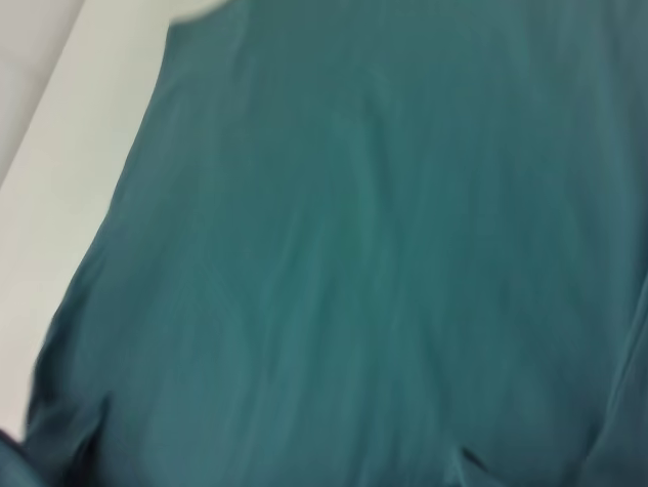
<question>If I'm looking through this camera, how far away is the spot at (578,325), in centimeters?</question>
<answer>27.6 centimeters</answer>
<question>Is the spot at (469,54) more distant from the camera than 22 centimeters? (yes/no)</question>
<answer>yes</answer>
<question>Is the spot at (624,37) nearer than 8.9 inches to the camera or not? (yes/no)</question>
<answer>no</answer>
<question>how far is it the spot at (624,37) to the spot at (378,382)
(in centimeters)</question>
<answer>22.3 centimeters</answer>
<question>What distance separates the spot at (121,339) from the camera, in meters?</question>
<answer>0.495 meters</answer>
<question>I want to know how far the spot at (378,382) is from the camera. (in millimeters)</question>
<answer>326 millimeters</answer>
